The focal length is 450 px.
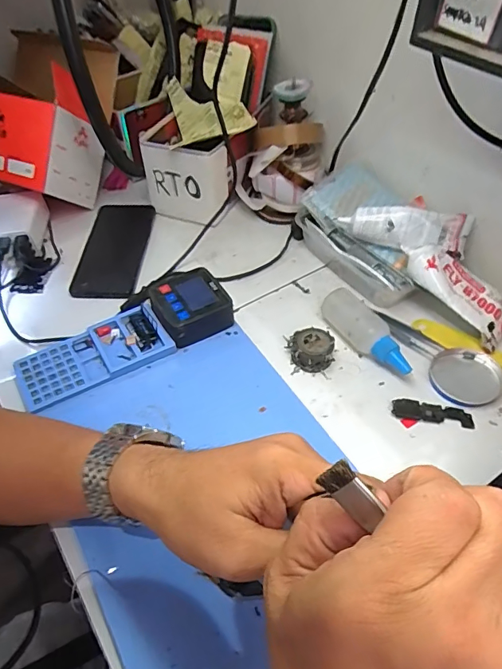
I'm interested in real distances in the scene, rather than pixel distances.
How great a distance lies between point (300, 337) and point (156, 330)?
0.14 m

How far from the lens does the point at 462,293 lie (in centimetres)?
46.5

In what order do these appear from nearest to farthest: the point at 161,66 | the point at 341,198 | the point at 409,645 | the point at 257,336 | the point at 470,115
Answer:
the point at 409,645, the point at 470,115, the point at 257,336, the point at 341,198, the point at 161,66

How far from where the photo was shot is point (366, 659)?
13.2cm

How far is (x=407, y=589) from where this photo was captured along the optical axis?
0.14 metres

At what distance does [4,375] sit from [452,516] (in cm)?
54.3

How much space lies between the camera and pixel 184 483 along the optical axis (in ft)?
0.74

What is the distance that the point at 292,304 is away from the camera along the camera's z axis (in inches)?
20.17

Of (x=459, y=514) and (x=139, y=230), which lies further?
(x=139, y=230)

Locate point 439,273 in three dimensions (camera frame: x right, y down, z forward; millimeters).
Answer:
(177, -52, 459)

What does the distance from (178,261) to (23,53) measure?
0.40 metres

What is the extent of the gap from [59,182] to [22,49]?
23.7 centimetres

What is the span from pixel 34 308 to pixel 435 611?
498 millimetres

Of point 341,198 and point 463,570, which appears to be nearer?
point 463,570

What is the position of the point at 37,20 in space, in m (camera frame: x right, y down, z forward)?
(-0.339, -0.478, 0.762)

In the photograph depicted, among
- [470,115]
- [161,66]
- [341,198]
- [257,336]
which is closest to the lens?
[470,115]

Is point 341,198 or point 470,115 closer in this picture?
point 470,115

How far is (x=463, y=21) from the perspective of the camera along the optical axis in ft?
1.06

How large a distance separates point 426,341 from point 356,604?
368mm

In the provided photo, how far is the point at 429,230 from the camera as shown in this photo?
49.3 cm

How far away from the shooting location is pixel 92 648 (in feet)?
1.33

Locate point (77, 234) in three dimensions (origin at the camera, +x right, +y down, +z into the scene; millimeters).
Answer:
(-226, -122, 592)

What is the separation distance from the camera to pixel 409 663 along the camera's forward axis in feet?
0.42
